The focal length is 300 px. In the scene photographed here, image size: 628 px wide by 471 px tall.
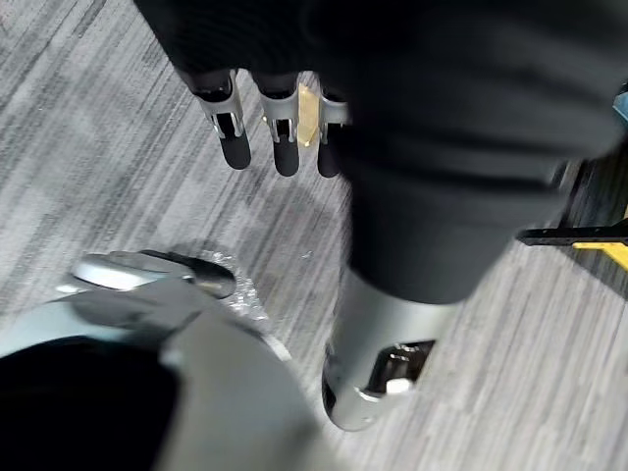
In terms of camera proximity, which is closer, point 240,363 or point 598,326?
point 240,363

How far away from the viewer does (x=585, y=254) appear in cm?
81.0

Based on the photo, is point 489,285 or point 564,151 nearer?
point 564,151

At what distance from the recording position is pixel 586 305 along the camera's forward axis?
0.808 meters

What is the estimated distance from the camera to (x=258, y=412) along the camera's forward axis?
13.1 cm

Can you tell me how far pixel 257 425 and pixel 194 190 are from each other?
56.8 cm

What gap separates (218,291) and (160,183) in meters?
0.246

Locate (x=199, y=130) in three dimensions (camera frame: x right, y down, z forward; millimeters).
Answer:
(-253, -235, 614)

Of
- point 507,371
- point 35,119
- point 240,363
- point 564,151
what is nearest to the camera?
point 564,151

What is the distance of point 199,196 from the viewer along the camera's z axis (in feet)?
2.003

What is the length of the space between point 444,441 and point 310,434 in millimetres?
743

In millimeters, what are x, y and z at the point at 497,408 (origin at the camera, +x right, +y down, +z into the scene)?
(440, 414, 746)

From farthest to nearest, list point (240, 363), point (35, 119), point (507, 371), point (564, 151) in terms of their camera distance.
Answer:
point (507, 371), point (35, 119), point (240, 363), point (564, 151)

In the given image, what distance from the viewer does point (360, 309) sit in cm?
8.9

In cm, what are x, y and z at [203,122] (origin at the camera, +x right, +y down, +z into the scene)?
(-24.6, -25.2, 61.7)

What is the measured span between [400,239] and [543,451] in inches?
41.68

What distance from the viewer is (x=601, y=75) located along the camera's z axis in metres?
0.047

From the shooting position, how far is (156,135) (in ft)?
1.945

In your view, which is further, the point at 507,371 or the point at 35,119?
the point at 507,371

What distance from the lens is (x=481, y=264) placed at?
71mm

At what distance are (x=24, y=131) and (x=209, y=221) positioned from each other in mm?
359

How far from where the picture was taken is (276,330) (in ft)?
2.093

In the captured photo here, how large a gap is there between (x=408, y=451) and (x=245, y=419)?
0.723 m
